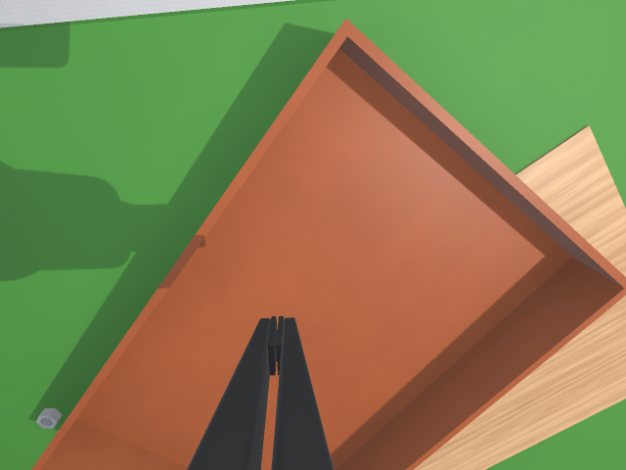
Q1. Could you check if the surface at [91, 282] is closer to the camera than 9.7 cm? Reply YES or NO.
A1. NO.

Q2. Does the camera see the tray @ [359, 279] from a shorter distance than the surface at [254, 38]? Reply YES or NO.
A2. NO.

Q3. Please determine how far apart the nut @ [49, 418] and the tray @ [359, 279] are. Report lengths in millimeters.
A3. Somewhere around 248 mm.

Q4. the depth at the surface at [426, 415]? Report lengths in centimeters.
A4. Somewhere near 25.6 cm.

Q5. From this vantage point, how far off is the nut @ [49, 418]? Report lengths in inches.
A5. Maybe 10.4 in.

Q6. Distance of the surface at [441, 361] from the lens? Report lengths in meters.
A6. Depth: 0.262 m.

